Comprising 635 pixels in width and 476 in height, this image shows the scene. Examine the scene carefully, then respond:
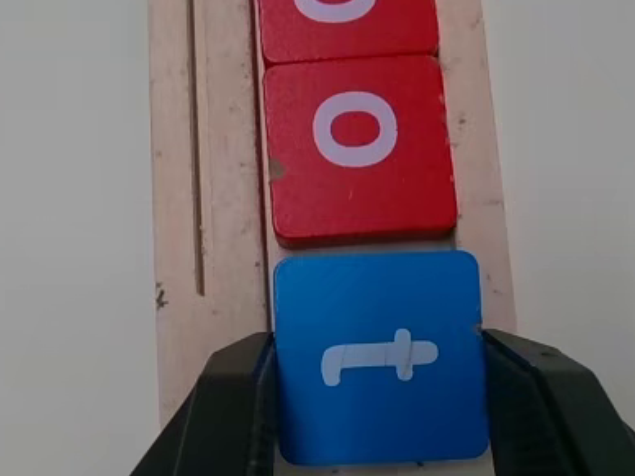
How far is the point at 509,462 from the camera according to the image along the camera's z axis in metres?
0.083

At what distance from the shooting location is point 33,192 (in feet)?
0.372

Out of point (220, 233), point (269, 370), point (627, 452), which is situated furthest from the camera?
point (220, 233)

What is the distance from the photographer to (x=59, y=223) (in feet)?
0.367

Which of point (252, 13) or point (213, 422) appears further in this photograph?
point (252, 13)

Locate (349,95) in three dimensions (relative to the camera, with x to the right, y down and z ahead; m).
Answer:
(0.005, -0.023, 0.107)

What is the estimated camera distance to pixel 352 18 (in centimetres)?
11.0

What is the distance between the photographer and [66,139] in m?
0.115

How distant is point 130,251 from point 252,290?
0.075 ft

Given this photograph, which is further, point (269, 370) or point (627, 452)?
point (269, 370)

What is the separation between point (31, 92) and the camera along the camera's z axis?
118mm

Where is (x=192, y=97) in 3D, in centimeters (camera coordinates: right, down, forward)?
(-2.2, -2.4, 11.4)

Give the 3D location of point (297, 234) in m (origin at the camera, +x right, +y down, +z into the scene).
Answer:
(-0.003, 0.000, 0.103)

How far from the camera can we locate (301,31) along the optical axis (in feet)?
0.360

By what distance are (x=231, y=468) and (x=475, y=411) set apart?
41 mm

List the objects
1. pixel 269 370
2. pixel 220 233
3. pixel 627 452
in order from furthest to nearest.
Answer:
pixel 220 233 → pixel 269 370 → pixel 627 452

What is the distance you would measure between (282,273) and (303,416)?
0.021 meters

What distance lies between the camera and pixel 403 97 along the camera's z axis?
10.7 centimetres

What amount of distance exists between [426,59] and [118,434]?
81mm

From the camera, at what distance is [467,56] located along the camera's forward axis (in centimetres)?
11.8

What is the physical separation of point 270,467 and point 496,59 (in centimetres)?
8.3

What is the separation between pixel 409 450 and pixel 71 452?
0.187 feet

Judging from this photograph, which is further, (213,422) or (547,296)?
(547,296)
